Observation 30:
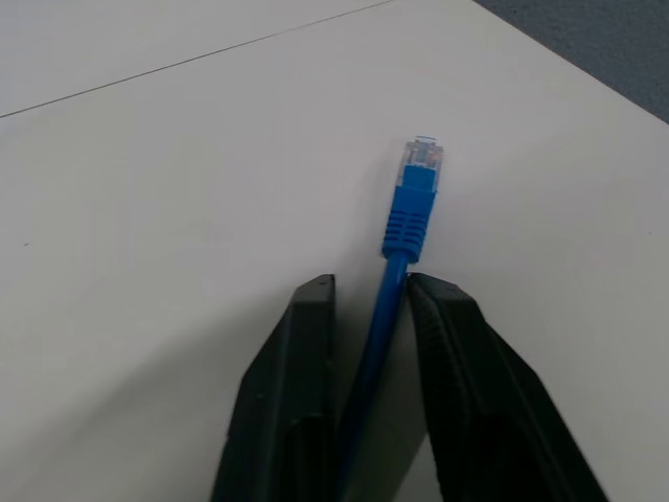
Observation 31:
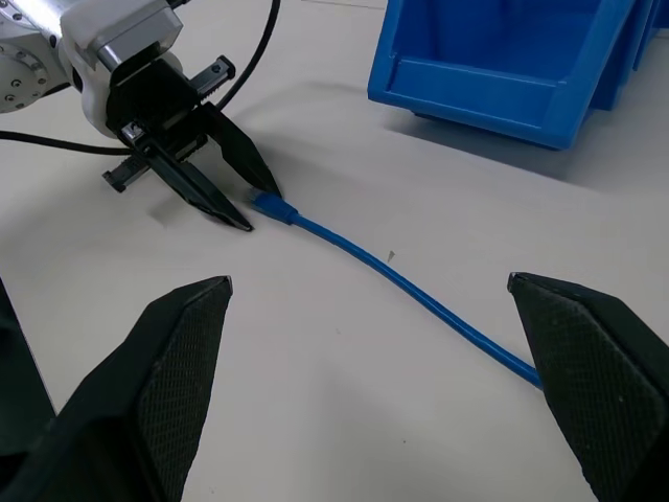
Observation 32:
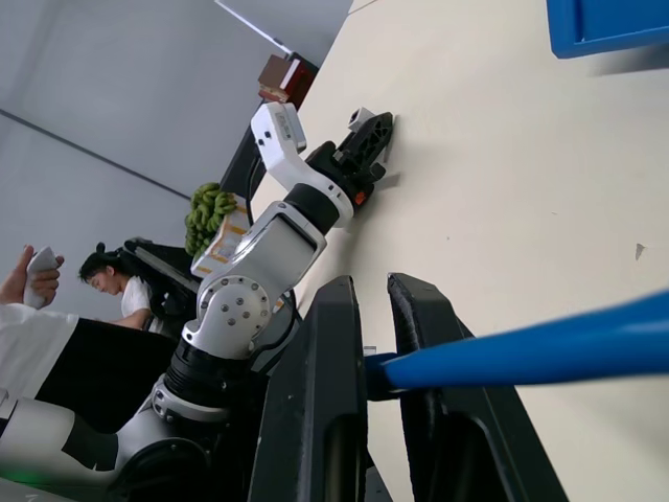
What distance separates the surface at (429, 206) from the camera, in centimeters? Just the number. 30
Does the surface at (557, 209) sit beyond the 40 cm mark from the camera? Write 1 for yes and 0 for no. 0
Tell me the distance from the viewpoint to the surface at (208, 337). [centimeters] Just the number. 31
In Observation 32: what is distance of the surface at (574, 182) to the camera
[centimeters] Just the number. 20
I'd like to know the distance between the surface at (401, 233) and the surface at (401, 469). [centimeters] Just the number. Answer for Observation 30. 5
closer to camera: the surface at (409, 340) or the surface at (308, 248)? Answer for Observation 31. surface at (409, 340)
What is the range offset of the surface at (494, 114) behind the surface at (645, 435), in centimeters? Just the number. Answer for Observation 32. 13
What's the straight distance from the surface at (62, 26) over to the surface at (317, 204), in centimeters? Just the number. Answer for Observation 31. 15
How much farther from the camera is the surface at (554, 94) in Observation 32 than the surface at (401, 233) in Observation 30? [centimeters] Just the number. 13
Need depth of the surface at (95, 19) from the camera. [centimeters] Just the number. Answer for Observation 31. 18
